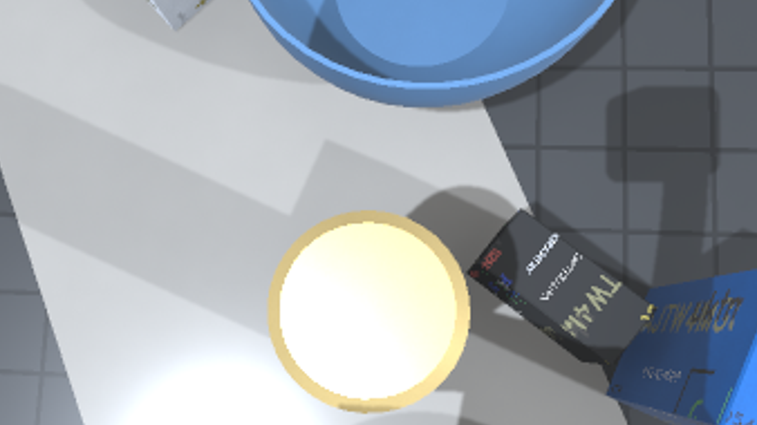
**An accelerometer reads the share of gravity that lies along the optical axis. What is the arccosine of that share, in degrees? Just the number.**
10

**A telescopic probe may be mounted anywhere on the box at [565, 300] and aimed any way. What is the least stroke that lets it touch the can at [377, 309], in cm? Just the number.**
1.9

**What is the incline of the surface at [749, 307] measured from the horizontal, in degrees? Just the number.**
90

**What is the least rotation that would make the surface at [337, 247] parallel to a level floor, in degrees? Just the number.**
0

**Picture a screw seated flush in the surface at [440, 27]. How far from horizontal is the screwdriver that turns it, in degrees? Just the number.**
90

